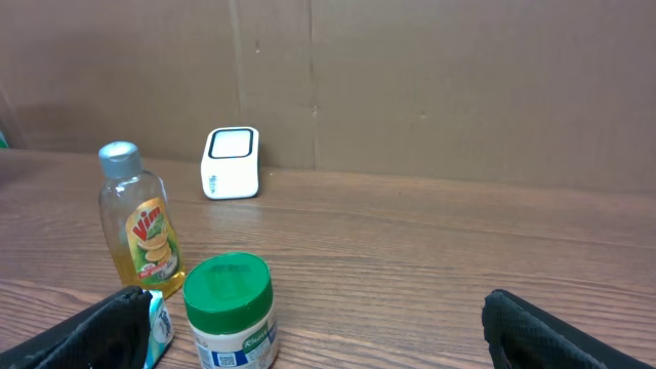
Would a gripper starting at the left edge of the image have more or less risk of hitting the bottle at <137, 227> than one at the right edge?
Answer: more
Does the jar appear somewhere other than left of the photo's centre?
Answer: no
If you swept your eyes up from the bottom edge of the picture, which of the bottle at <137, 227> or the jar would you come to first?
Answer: the jar
